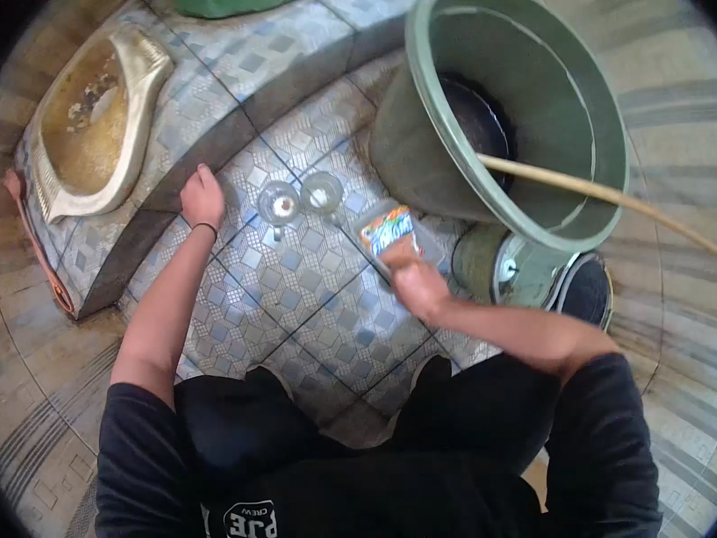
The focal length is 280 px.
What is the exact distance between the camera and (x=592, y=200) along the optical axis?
331 millimetres

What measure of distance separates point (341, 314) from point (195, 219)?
381mm

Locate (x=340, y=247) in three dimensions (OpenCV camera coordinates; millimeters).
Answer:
(-40, -47, 607)

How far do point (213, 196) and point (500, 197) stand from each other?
398 millimetres

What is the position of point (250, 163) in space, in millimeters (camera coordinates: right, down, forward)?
(-234, -228, 535)

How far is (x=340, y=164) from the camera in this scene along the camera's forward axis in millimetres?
577

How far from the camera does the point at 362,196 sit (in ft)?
1.962

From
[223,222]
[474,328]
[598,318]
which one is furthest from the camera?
[598,318]

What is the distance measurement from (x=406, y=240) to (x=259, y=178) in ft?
1.099

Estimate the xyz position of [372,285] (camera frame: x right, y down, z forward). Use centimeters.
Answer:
(3.3, 3.9, 63.8)

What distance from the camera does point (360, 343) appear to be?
650 mm

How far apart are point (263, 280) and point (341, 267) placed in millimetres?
179

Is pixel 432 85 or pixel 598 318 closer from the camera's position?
pixel 432 85

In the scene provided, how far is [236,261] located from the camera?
568 millimetres

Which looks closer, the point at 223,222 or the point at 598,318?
the point at 223,222

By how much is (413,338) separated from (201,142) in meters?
0.637

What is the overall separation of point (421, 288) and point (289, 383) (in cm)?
42.5

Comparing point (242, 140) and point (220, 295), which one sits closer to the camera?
point (242, 140)

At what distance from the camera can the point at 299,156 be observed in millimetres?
558

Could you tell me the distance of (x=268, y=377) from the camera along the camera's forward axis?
58.2cm

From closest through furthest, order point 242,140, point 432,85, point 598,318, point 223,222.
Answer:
point 432,85
point 242,140
point 223,222
point 598,318

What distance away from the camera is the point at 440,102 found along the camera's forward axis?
19.7cm

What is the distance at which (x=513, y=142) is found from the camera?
1.689 ft
